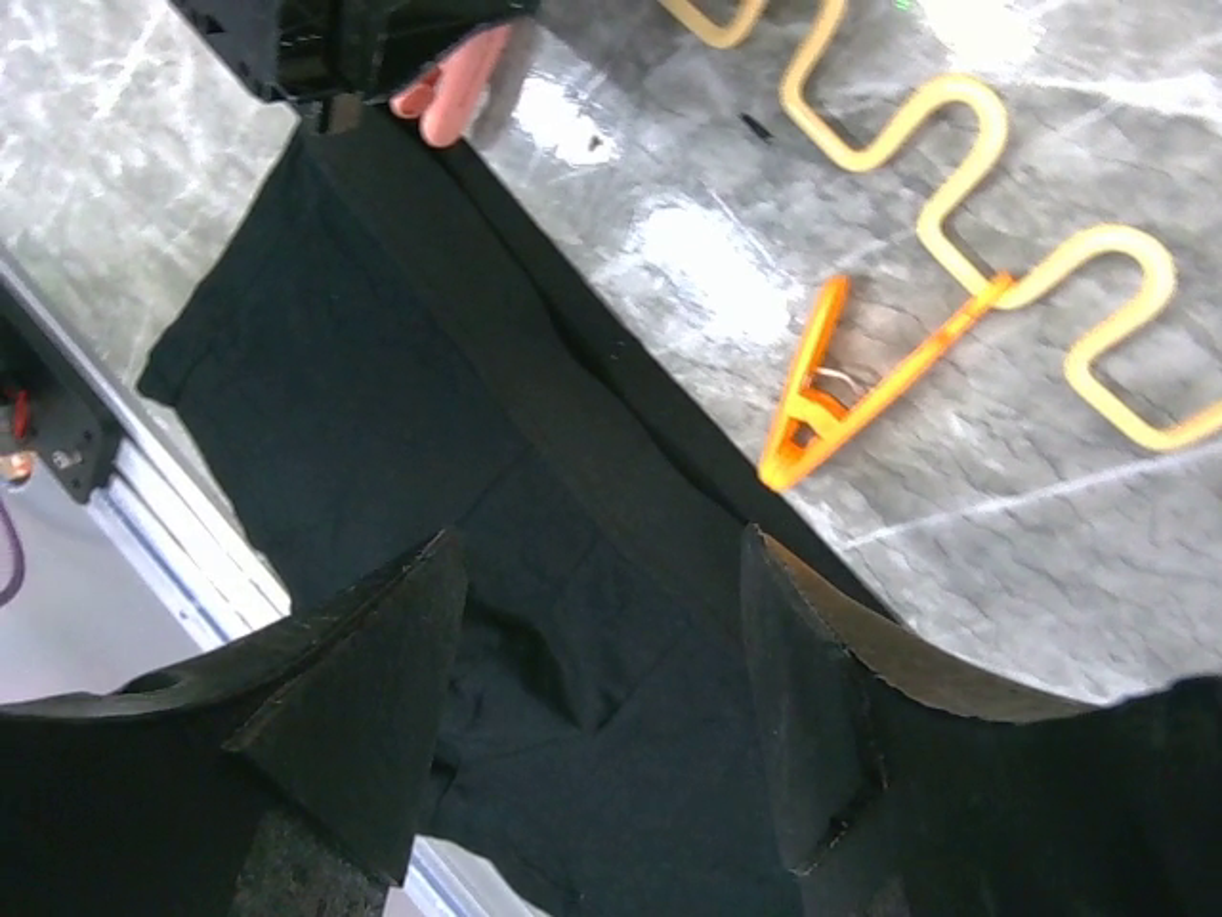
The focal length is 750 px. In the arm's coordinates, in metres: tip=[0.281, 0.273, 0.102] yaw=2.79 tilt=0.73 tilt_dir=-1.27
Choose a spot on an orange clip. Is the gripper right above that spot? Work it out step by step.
Orange clip: pixel (812, 425)
Going straight down, the gripper lands at: (754, 433)
Error right in the picture ~ 0.020 m
Error up in the picture ~ 0.009 m
Picture right, in the arm's axes = (cos(yaw), sin(yaw)) = (cos(2.79), sin(2.79)) = (-0.939, 0.344)
Picture up, in the arm's axes = (-sin(yaw), cos(yaw)) = (-0.344, -0.939)
Move = error right * picture right + error up * picture up = 0.020 * (-0.939, 0.344) + 0.009 * (-0.344, -0.939) = (-0.022, -0.002) m
New position = tip + move = (0.281, 0.273) + (-0.022, -0.002) = (0.259, 0.271) m
Length of the move = sqrt((-0.022)**2 + (-0.002)**2) = 0.022 m
Lined up (within 0.02 m)? 0.022 >= 0.02, so no
